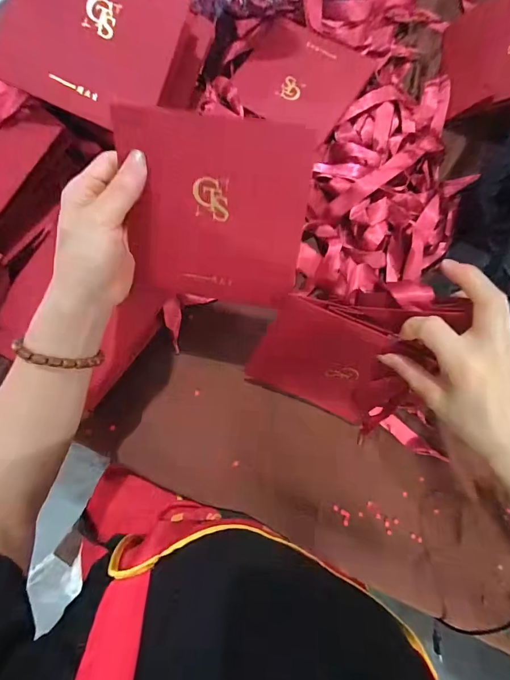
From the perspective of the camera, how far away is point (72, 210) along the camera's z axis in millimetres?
246

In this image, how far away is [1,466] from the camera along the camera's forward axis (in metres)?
0.26

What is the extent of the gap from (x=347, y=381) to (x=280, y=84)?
1.188 feet

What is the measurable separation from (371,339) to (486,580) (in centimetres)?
31.8

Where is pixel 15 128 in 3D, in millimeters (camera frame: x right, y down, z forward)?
(-234, -206, 350)

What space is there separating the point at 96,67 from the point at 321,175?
9.70 inches

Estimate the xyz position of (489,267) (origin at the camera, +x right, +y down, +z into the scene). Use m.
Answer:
(0.257, -0.080, 0.393)

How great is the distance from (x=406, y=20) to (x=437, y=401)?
51.7cm

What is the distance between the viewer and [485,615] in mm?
381

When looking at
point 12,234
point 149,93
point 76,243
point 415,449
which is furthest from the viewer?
point 415,449

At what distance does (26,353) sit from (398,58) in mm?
562

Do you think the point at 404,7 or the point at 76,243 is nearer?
the point at 76,243

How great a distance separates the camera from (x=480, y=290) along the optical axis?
0.24 m

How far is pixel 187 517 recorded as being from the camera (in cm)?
39.3

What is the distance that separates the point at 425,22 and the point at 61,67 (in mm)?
475

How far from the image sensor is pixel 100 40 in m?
0.33

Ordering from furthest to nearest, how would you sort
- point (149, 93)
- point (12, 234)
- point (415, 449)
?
point (415, 449) > point (12, 234) > point (149, 93)

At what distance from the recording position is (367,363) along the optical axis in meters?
0.33

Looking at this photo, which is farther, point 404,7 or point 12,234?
point 404,7

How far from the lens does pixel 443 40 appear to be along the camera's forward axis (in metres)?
0.48

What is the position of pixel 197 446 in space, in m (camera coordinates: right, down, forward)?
(-0.074, 0.140, 0.467)

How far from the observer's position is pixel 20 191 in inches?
14.11

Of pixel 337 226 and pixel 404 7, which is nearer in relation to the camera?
pixel 337 226
